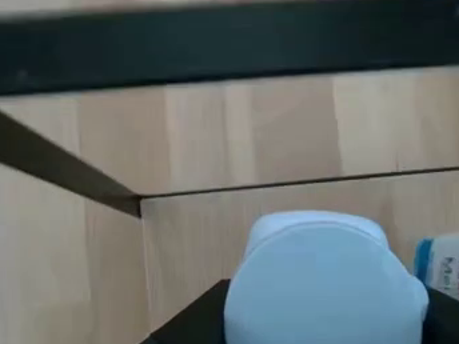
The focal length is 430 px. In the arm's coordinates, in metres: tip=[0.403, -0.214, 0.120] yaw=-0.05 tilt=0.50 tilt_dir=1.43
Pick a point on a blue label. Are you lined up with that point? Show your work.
Blue label: pixel (451, 266)
Going straight down, the gripper lands at: (312, 300)
Offset right in the picture ≈ 0.054 m
Offset up in the picture ≈ 0.011 m
Picture right, in the arm's axes = (cos(yaw), sin(yaw)) = (cos(-0.05), sin(-0.05)) = (0.999, -0.050)
Picture up, in the arm's axes = (-sin(yaw), cos(yaw)) = (0.050, 0.999)
Move = offset right · picture right + offset up · picture up = 0.054 · (0.999, -0.050) + 0.011 · (0.050, 0.999) = (0.054, 0.008) m
New position = tip + move = (0.403, -0.214) + (0.054, 0.008) = (0.457, -0.206) m
Distance to move = √(0.054² + 0.008²) = 0.055 m
Lined up (within 0.02 m)? 0.055 ≥ 0.02, so no
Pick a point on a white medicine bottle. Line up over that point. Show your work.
White medicine bottle: pixel (320, 318)
Going straight down, the gripper lands at: (312, 300)
Offset right in the picture ≈ -0.002 m
Offset up in the picture ≈ -0.003 m
Picture right, in the arm's axes = (cos(yaw), sin(yaw)) = (cos(-0.05), sin(-0.05)) = (0.999, -0.050)
Picture up, in the arm's axes = (-sin(yaw), cos(yaw)) = (0.050, 0.999)
Move = offset right · picture right + offset up · picture up = -0.002 · (0.999, -0.050) + (-0.003) · (0.050, 0.999) = (-0.002, -0.003) m
New position = tip + move = (0.403, -0.214) + (-0.002, -0.003) = (0.401, -0.217) m
Distance to move = √((-0.002)² + (-0.003)²) = 0.004 m
Already lined up (within 0.02 m)? 0.004 < 0.02, so yes
